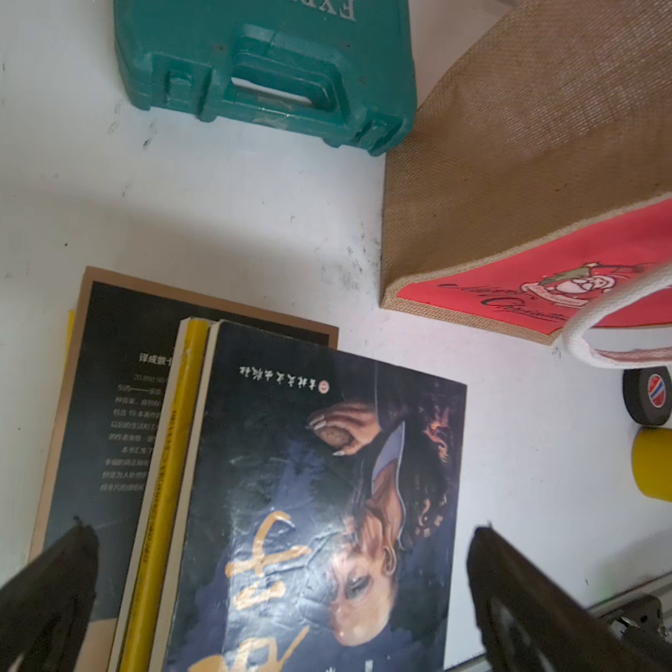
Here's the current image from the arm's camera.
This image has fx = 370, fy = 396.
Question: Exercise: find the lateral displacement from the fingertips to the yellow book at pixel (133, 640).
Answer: Left: 6.0 cm

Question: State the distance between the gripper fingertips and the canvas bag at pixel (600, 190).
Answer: 25.0 cm

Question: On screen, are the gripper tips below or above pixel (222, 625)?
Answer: Above

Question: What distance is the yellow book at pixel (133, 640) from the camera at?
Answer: 15.0 cm

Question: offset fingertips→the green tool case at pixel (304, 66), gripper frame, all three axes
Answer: Right: 1.8 cm, then up: 13.2 cm, then forward: 29.5 cm

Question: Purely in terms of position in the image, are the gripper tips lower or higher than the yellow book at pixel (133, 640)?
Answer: Higher

